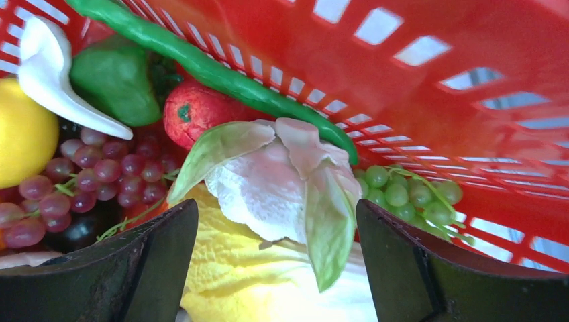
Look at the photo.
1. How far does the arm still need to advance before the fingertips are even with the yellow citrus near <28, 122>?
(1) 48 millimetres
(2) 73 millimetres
2
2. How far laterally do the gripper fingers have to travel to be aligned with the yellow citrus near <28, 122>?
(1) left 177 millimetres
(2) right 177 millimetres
1
